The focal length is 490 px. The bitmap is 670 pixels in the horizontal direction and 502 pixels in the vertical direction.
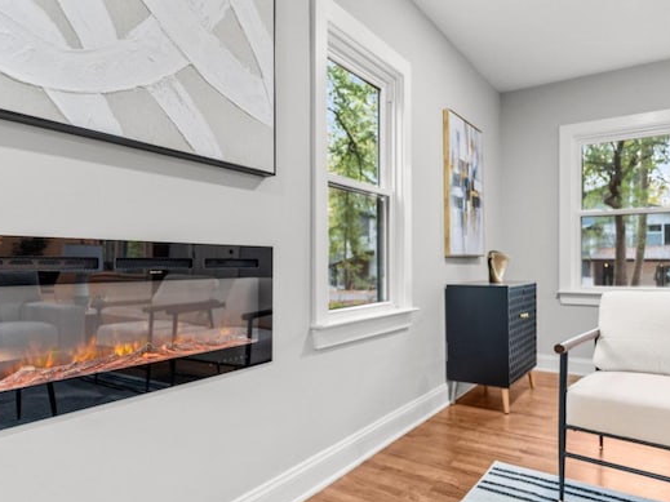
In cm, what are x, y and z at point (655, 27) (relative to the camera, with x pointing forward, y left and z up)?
(353, -224, 156)

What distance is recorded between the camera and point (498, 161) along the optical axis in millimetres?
4778

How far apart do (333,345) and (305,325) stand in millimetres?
230

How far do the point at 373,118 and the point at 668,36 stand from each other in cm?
246

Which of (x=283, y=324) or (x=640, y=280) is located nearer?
(x=283, y=324)

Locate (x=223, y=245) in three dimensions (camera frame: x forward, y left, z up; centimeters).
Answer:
(169, 39, 2)

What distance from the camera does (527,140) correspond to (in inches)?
185

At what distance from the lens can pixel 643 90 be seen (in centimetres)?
420

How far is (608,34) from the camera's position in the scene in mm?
3613

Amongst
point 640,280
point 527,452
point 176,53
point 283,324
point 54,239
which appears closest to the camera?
point 54,239

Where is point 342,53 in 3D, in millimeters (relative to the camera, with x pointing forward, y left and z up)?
(2519, -37, 1017)

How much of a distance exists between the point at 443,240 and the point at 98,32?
271 centimetres

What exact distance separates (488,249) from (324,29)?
2.89 meters

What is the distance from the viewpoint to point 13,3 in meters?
1.09

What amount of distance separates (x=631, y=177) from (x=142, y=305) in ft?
14.1

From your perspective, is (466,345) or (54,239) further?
(466,345)

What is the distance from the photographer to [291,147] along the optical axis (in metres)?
2.04

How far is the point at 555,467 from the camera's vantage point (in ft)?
7.93

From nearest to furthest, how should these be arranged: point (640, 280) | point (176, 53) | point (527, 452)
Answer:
point (176, 53), point (527, 452), point (640, 280)

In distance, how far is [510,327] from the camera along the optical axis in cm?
329

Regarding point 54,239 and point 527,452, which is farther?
point 527,452

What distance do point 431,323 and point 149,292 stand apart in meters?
2.28

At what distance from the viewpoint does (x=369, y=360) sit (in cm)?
260
